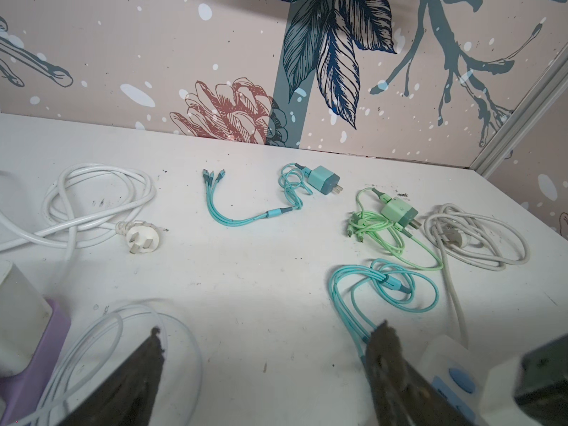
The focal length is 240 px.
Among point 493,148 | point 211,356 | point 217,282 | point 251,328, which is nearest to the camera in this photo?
point 211,356

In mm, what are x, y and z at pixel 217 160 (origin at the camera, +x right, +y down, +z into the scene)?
(-129, -93, 446)

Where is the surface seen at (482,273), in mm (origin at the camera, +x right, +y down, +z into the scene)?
(307, 88, 406)

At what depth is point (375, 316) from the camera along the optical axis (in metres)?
0.295

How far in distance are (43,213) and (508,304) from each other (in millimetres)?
622

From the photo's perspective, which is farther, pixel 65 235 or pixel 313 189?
pixel 313 189

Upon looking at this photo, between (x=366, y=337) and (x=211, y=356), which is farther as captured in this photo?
(x=366, y=337)

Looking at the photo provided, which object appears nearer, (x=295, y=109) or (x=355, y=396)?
(x=355, y=396)

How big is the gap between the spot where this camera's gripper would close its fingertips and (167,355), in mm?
161

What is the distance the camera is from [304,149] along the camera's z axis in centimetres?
62.0

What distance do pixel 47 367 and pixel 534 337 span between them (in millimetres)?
525

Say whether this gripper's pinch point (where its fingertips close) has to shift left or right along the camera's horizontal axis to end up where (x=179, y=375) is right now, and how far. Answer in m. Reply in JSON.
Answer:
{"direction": "left", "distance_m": 0.080}

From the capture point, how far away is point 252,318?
9.86 inches

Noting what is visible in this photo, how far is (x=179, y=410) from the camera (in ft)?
0.600

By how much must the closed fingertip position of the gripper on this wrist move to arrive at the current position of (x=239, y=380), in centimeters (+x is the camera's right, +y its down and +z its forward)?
(-3.0, 8.7, 11.5)

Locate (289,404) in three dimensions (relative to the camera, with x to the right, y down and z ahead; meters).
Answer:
(0.004, 0.152, 0.208)

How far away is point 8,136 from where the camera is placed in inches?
13.59

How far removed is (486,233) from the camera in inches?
19.73

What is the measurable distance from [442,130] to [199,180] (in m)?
0.656

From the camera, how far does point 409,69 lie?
56.4 cm

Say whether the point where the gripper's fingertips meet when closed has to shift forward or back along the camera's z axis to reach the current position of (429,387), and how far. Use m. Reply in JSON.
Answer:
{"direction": "back", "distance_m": 0.022}

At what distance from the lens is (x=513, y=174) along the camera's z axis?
2.324ft

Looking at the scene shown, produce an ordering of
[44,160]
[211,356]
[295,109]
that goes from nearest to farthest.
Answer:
[211,356] < [44,160] < [295,109]

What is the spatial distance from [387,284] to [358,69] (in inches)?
17.27

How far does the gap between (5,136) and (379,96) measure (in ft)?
2.401

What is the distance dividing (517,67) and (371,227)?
1.931ft

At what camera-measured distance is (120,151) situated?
39.1 cm
